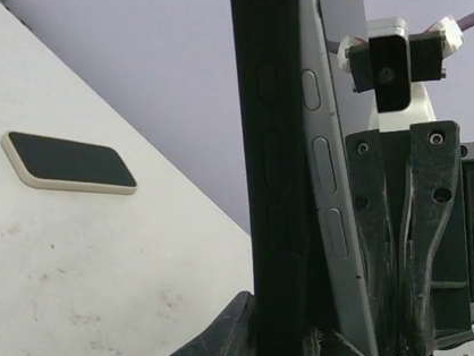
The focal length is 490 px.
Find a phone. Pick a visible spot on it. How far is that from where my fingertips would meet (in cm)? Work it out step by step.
Where the fingertips would meet: pixel (281, 303), depth ≈ 14.9 cm
Phone: pixel (58, 164), depth ≈ 53.9 cm
Forward = object depth - fingertip depth = 53.9 - 14.9 = 39.0 cm
Right of the fingertips ≈ -25.9 cm
Down from the fingertips ≈ -10.8 cm
Total distance = sqrt(forward^2 + right^2 + down^2) = sqrt(39.0^2 + (-25.9)^2 + (-10.8)^2) = 48.0 cm
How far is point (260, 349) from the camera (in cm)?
10.8
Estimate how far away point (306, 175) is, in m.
0.10
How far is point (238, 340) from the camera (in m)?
0.10
